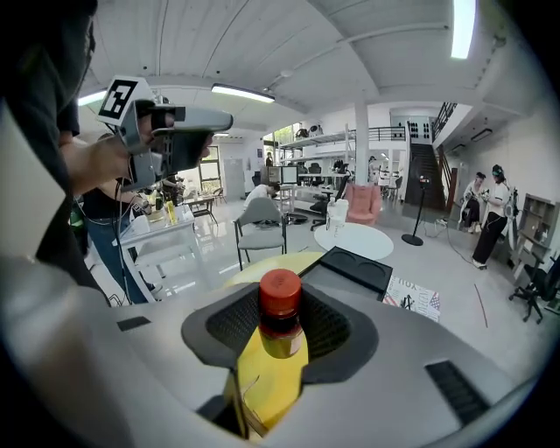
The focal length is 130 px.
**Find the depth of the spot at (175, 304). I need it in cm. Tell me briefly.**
The depth of the spot at (175, 304) is 99.7 cm.

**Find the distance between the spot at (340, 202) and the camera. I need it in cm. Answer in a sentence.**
The range from the camera to the spot at (340, 202) is 88.4 cm.

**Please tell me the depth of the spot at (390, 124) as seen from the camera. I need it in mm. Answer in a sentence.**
Along the camera's viewing axis, the spot at (390, 124) is 4925 mm out.

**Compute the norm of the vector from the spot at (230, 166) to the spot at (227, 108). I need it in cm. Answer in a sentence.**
A straight line from the spot at (230, 166) to the spot at (227, 108) would be 277.9 cm long.

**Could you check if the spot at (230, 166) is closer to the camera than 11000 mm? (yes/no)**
yes

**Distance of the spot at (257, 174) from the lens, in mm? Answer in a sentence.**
Measured from the camera, the spot at (257, 174) is 3810 mm away.

